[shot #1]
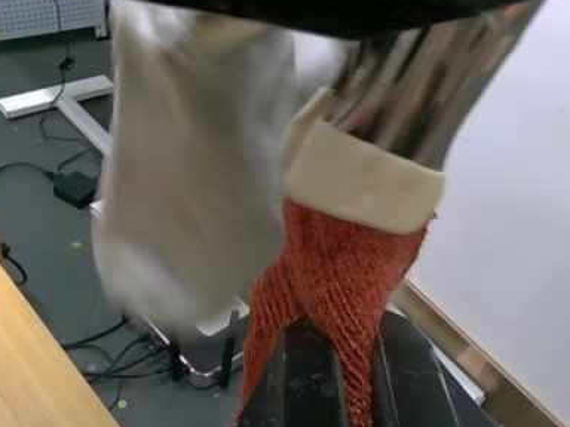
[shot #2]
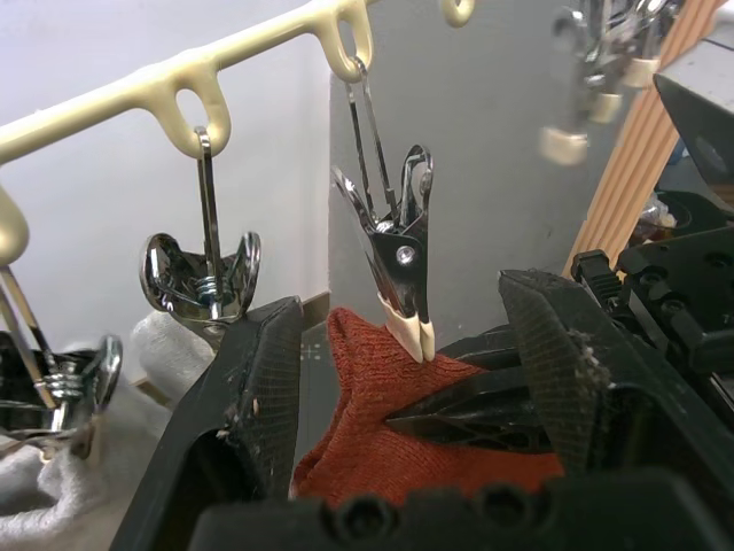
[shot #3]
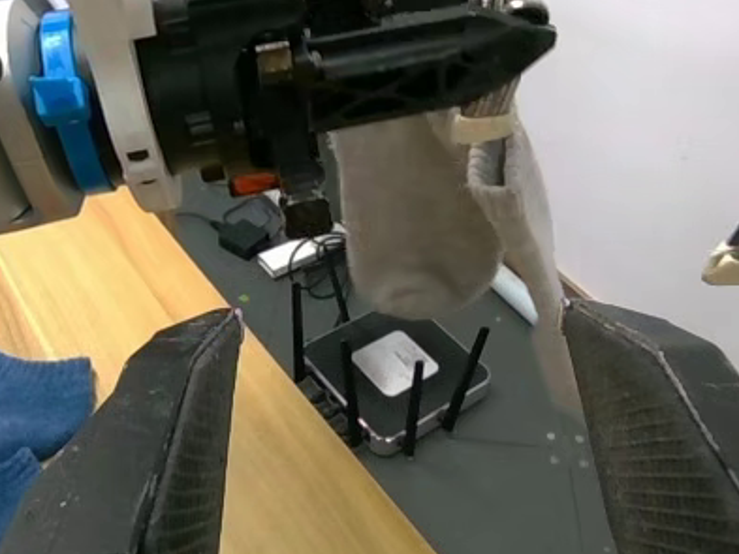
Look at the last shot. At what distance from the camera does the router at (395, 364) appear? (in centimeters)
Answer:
About 114.3 cm
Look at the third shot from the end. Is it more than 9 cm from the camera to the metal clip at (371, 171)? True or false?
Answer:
False
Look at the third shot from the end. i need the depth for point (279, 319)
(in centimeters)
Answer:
About 8.2 cm
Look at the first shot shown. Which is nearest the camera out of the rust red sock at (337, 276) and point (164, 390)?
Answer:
The rust red sock at (337, 276)
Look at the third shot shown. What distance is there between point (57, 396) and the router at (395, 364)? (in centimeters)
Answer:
About 80.1 cm
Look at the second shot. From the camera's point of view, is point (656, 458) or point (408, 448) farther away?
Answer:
Point (408, 448)
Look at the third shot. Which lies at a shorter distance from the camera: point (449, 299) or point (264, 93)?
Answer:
Point (264, 93)
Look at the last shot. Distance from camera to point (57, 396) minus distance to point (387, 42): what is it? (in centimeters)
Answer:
About 16.7 cm
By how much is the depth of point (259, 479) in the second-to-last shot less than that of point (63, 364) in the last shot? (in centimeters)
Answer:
31.6 cm
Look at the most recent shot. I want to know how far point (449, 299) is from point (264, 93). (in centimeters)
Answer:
About 18.1 cm
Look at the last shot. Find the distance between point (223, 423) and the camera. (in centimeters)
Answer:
About 8.8 cm
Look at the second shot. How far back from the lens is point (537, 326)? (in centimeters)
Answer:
About 8.8 cm
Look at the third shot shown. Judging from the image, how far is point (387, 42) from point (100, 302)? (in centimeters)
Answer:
About 29.4 cm
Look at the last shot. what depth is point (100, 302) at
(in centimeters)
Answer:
About 43.4 cm
